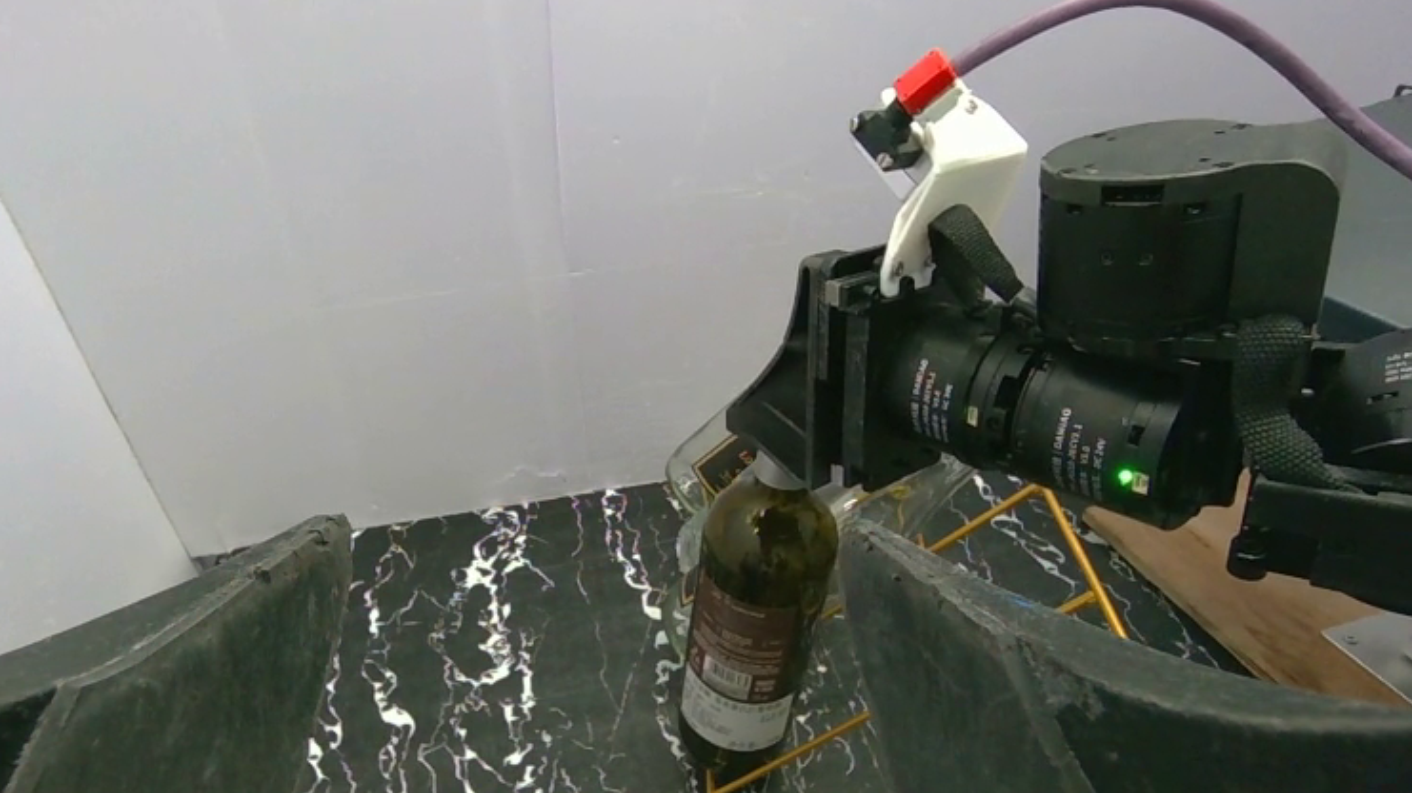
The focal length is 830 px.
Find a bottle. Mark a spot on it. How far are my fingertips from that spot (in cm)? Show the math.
Where the fingertips would meet: at (591, 539), depth ≈ 14.9 cm
Bottle: at (768, 551), depth ≈ 41.9 cm
Ahead = object depth - fingertip depth = 41.9 - 14.9 = 27.0 cm
Right of the fingertips ≈ 8.6 cm
Down from the fingertips ≈ 3.8 cm
Distance = sqrt(ahead^2 + right^2 + down^2) = sqrt(27.0^2 + 8.6^2 + 3.8^2) = 28.6 cm
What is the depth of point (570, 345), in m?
0.742
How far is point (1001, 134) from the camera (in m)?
0.301
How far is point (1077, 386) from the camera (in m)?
0.260
